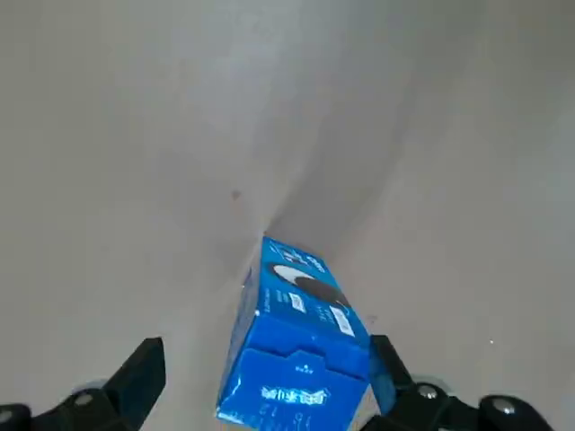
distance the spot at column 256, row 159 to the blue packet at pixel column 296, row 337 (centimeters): 19.8
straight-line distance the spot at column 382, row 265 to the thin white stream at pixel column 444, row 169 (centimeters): No thin white stream in view.
